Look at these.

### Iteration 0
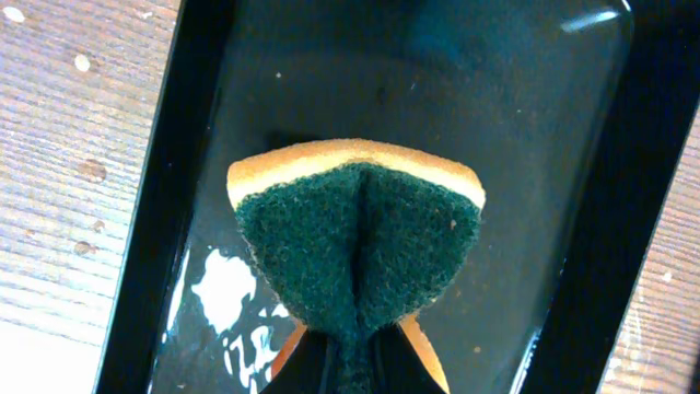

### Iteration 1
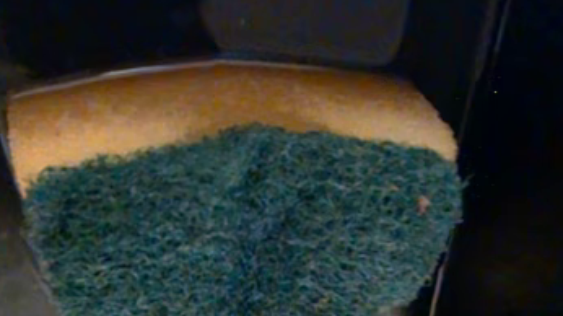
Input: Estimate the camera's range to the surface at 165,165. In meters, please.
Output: 0.061
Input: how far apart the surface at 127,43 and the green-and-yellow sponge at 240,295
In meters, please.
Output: 0.038
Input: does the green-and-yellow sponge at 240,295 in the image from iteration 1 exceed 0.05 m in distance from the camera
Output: Yep
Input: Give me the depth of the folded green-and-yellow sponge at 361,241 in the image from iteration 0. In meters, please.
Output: 0.082
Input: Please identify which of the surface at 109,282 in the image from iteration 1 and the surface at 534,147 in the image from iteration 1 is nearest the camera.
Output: surface at 109,282 in the image from iteration 1
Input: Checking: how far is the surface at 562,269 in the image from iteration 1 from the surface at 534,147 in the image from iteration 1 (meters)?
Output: 0.019
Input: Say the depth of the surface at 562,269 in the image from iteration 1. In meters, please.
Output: 0.083
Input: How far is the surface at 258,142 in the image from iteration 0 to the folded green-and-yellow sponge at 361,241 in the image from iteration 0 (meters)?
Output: 0.084
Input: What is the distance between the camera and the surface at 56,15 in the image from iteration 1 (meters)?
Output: 0.068
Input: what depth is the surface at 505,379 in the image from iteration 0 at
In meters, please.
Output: 0.182
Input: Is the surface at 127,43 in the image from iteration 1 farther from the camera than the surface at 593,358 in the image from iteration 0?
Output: Nope
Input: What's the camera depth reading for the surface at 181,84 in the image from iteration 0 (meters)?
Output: 0.114
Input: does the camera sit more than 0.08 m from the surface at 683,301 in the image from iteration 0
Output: Yep
